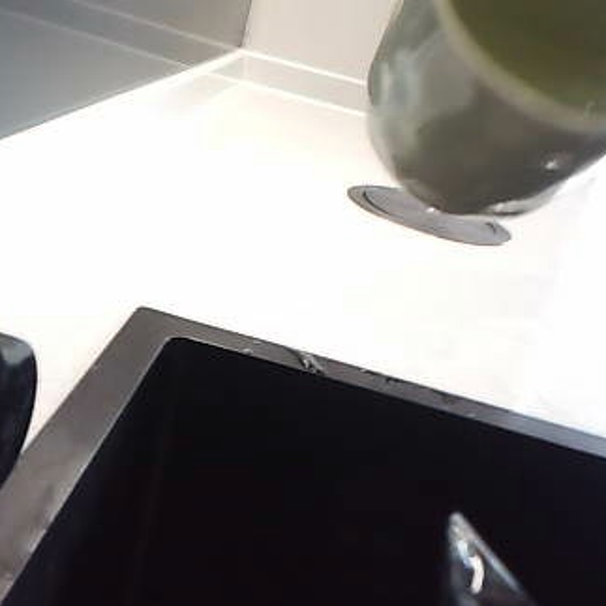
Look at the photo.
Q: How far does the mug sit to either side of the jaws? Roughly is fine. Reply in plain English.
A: I need to move sideways to line up with the mug, and the move is 11 centimeters to the right.
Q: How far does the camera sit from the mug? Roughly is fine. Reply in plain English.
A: The range from the camera to the mug is 30 centimeters.
